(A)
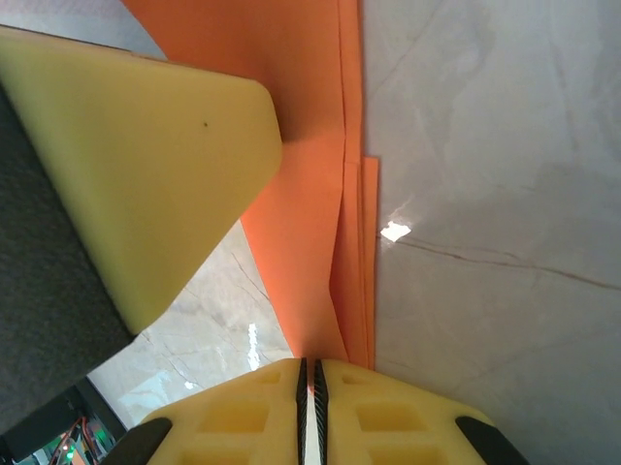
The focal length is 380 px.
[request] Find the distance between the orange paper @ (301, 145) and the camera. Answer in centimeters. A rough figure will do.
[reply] 7
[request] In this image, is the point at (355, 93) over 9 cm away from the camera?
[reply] No.
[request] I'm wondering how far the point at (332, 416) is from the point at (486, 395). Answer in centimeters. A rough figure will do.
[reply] 3
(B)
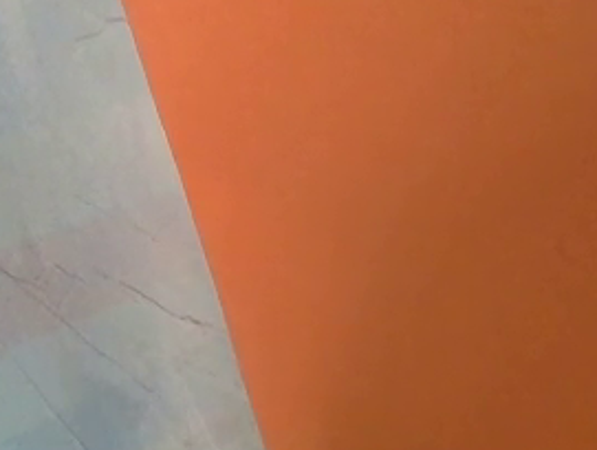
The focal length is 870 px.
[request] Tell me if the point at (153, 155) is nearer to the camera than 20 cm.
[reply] Yes.
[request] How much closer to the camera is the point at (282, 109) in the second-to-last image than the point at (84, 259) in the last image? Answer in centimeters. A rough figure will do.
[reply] 5
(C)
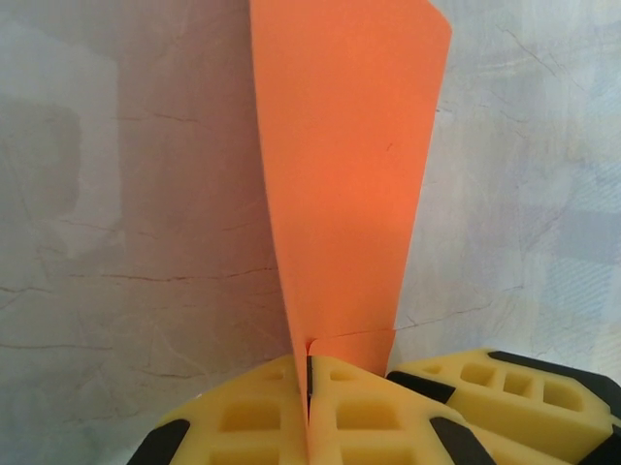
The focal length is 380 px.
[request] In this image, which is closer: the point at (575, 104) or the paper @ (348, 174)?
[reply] paper @ (348, 174)
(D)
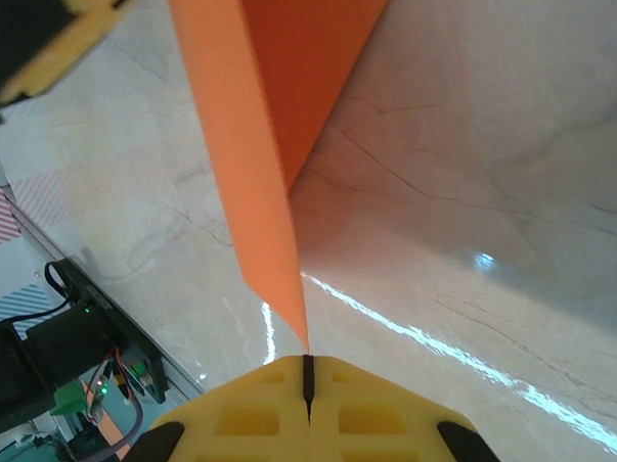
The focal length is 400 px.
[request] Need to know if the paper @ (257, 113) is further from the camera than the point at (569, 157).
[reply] Yes.
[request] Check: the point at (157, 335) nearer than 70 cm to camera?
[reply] Yes.
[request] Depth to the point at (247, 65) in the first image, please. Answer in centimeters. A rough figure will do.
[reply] 7
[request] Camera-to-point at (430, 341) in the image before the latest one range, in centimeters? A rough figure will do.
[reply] 16
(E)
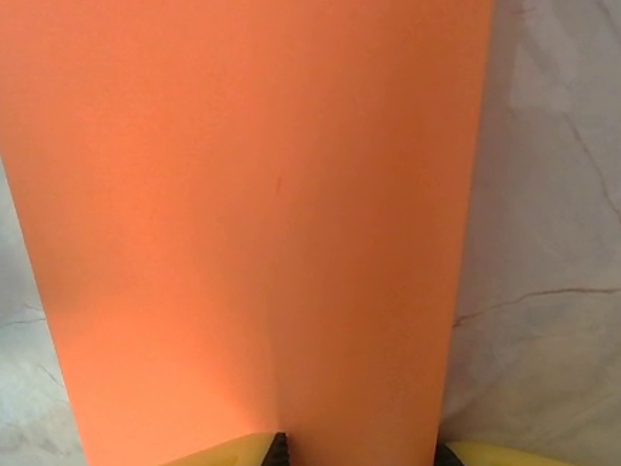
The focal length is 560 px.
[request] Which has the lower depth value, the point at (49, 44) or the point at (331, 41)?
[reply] point at (331, 41)
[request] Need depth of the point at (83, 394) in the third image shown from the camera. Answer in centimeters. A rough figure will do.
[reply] 8
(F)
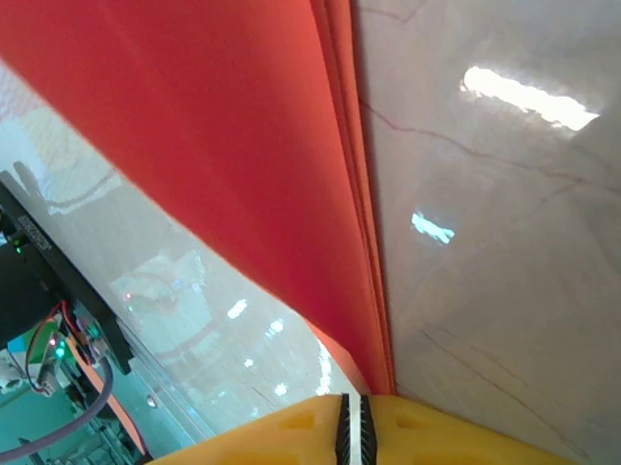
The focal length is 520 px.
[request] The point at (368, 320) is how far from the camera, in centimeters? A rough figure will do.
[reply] 8
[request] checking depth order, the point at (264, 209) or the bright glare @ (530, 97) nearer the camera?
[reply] bright glare @ (530, 97)
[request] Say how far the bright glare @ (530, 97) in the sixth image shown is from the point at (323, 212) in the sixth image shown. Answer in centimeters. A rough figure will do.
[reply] 3
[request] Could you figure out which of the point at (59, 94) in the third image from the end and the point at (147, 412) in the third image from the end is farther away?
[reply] point at (147, 412) in the third image from the end
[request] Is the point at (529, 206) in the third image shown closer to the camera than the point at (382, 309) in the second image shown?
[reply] No.
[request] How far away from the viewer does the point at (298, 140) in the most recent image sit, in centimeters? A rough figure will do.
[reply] 6
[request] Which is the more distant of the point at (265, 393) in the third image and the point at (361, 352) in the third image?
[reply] point at (361, 352) in the third image
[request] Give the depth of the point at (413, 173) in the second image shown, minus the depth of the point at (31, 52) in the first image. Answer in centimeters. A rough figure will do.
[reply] 4
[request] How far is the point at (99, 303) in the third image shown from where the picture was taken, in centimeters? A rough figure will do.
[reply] 8
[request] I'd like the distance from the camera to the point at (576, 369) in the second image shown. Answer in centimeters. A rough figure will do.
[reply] 7
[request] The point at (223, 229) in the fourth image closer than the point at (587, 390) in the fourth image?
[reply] No.
